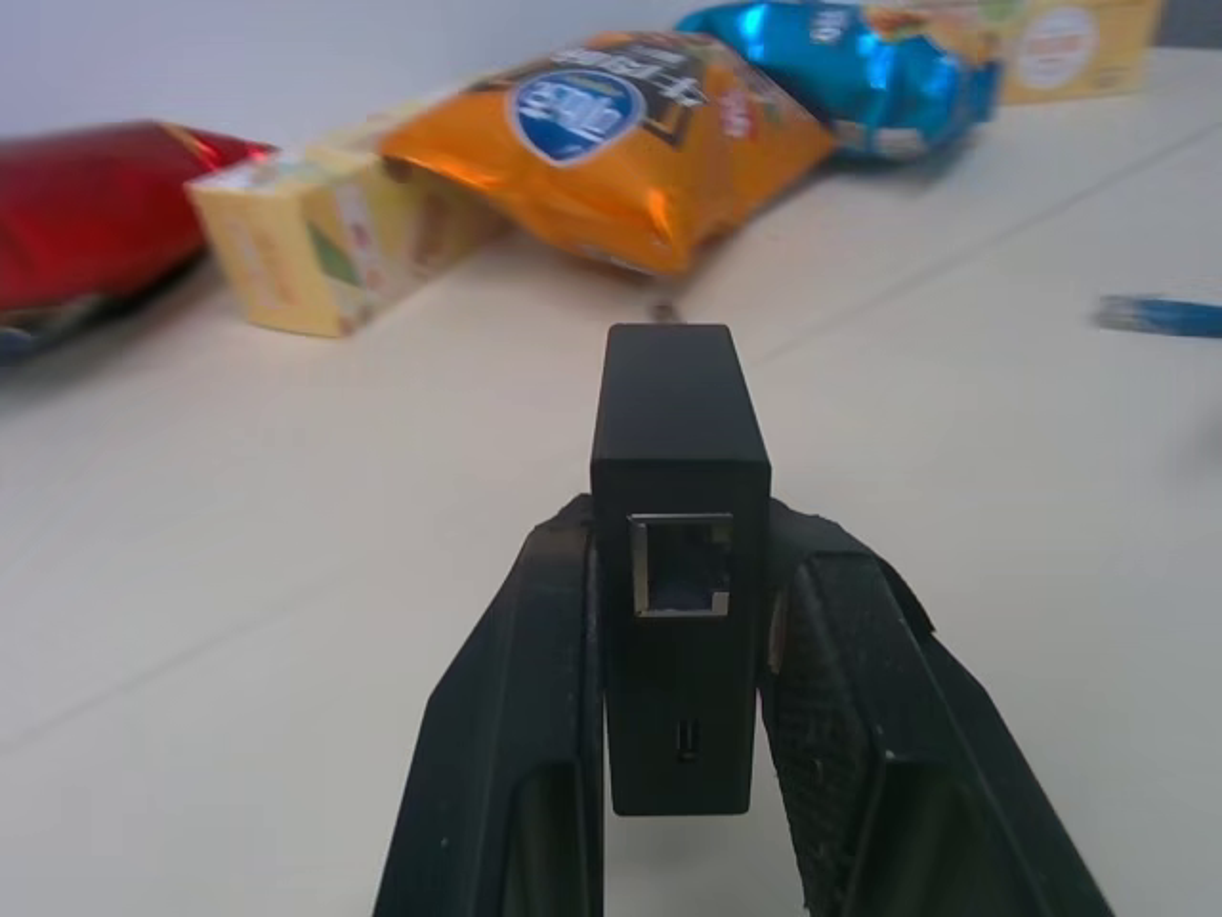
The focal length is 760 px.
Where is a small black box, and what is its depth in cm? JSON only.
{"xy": [680, 472], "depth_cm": 7.6}
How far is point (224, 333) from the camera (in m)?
0.352
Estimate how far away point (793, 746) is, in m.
0.073
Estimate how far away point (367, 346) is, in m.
0.325
